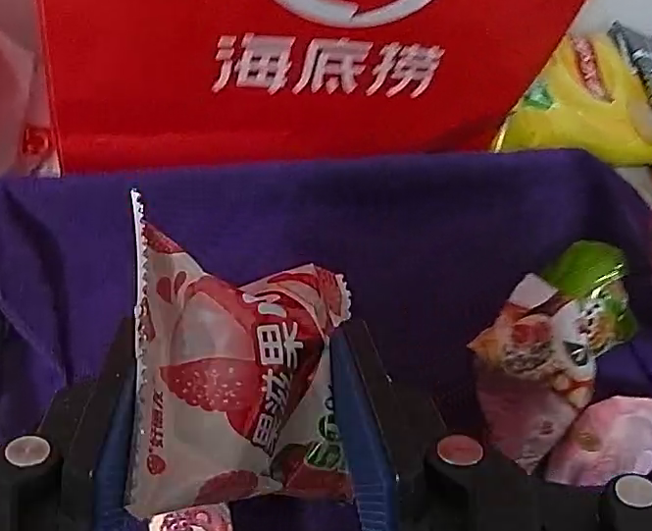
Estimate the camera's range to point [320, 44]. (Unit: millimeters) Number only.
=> 222
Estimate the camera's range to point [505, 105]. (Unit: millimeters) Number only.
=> 284
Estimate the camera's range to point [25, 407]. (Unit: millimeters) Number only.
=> 202
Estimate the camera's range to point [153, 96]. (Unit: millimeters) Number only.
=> 224
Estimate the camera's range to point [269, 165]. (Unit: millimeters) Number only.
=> 268
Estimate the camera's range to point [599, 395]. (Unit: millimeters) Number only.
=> 289
